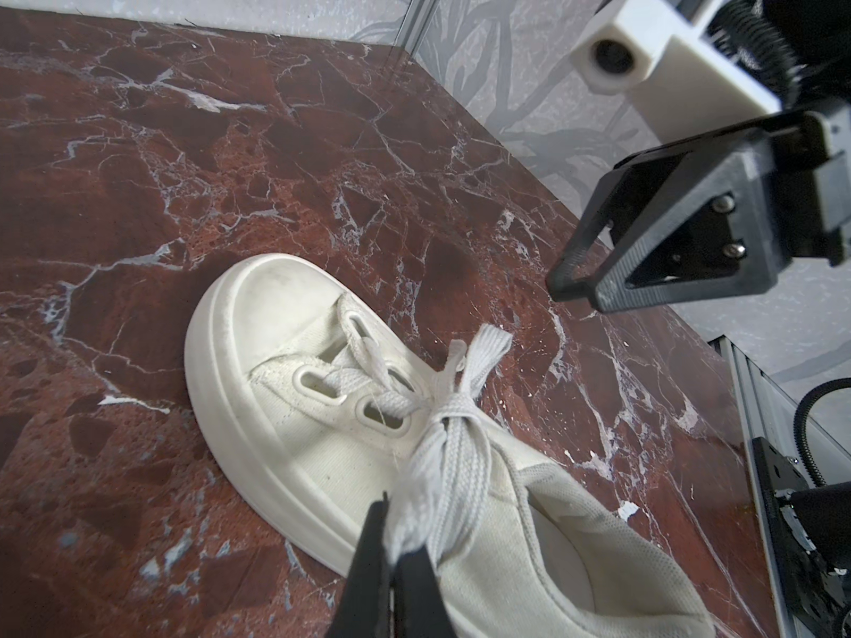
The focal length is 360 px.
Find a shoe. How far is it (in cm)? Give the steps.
Position in the image: (322, 408)
Endpoints: (187, 332), (697, 593)
Size in the image = sqrt((697 - 187)**2 + (593 - 332)**2) = 573 px
Actual size ~ 22.8 cm
Depth = focal length * actual size / size in the image = 360 * 22.8 / 573 = 14.3 cm
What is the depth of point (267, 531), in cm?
16.0
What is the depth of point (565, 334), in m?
0.368
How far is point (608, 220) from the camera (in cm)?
20.1
